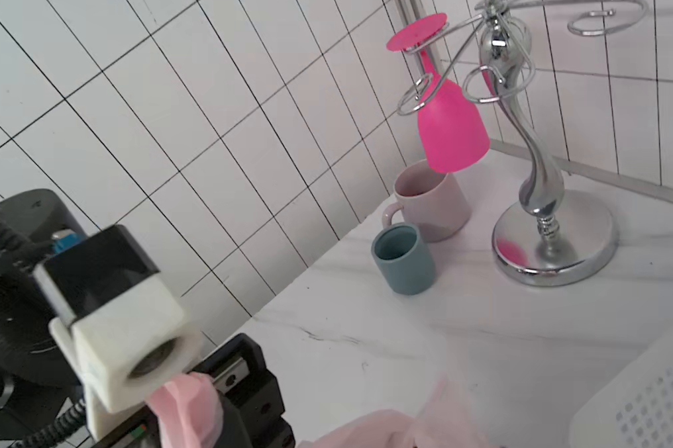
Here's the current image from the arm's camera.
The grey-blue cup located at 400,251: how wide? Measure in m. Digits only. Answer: 0.072
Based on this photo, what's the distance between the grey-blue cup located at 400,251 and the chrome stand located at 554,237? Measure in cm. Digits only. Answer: 20.4
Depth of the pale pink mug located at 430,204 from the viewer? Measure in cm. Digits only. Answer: 65.8
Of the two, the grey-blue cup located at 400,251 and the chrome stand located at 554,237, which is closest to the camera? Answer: chrome stand
